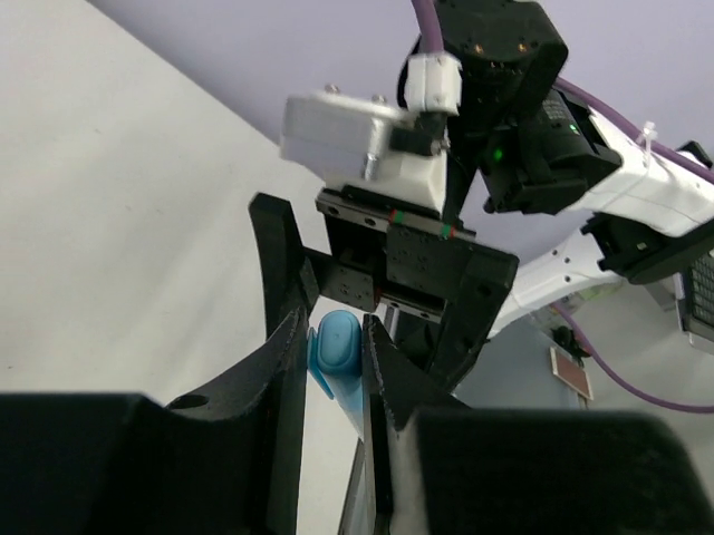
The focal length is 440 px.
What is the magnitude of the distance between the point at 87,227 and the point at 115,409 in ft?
1.790

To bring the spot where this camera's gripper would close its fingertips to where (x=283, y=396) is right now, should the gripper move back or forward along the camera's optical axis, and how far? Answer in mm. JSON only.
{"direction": "back", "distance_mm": 71}

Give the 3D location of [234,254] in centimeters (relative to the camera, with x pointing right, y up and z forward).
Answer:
(-16.6, 2.2, 60.2)

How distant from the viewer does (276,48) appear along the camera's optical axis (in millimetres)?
704

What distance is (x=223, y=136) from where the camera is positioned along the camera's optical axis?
70.1 centimetres

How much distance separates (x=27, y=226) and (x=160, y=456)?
0.540 m

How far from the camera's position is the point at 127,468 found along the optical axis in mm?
31

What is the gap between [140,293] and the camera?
49.5 centimetres

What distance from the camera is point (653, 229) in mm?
441

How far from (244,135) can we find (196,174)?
0.471ft

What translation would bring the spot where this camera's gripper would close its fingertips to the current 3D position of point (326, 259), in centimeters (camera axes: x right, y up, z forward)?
(-1.1, 2.4, 10.3)

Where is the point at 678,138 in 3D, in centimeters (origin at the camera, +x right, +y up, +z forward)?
(51.3, 20.9, 68.4)

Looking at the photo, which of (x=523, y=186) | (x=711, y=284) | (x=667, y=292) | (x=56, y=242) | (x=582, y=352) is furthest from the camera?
(x=582, y=352)

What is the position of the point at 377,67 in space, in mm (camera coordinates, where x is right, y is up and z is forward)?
(35, 324, 694)

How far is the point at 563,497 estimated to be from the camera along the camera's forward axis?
0.030m

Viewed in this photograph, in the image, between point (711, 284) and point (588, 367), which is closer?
point (711, 284)

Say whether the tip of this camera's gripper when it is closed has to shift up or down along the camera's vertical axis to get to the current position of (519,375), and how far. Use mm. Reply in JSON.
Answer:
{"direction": "down", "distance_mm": 197}

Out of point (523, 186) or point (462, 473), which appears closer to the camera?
point (462, 473)

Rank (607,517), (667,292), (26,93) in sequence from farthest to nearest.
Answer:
(667,292), (26,93), (607,517)

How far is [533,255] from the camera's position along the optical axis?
893 millimetres

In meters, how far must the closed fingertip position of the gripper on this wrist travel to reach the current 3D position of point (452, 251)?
0.076

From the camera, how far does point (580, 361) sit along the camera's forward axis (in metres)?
1.073

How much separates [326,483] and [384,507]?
0.032 m

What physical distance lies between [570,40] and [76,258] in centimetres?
71.0

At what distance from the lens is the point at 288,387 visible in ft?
0.276

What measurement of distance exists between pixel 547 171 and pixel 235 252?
1.461ft

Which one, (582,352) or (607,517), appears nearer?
(607,517)
